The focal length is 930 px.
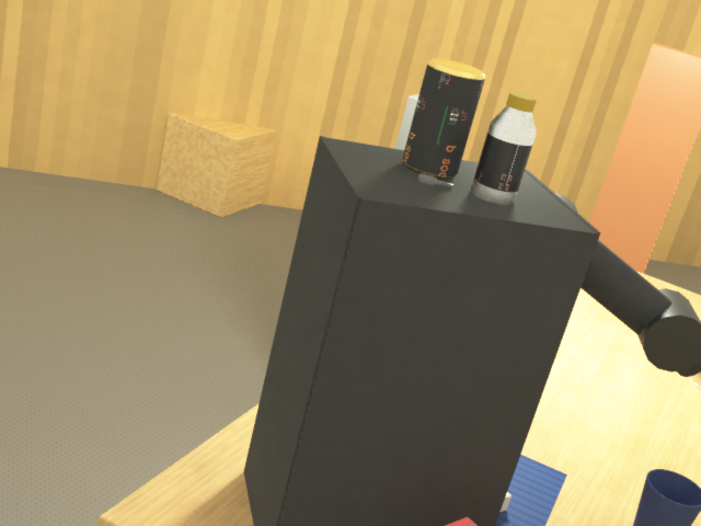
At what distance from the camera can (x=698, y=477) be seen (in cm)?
155.0

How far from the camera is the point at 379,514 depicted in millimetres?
1093

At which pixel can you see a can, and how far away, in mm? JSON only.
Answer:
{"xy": [443, 118], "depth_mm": 1014}

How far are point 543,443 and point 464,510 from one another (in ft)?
1.49

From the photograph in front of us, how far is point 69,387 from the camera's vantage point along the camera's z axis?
2.60 m

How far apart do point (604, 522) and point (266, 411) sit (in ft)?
1.80

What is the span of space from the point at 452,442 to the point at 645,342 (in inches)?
18.38

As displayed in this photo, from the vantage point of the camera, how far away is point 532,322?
1024 millimetres

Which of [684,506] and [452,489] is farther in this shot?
[684,506]

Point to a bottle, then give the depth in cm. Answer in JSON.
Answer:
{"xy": [506, 151], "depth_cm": 98.6}

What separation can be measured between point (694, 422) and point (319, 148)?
40.60 inches

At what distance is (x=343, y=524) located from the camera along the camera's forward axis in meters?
1.09

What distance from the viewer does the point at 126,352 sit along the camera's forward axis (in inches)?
111.65

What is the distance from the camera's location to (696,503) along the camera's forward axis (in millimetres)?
1292

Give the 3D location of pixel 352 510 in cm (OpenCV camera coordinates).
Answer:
(0.2, 28.8, 108.1)

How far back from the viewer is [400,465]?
1.07 m

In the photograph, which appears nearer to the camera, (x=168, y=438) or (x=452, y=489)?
(x=452, y=489)

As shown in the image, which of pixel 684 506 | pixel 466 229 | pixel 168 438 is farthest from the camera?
pixel 168 438

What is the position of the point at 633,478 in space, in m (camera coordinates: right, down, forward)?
(0.458, 0.348, 1.498)
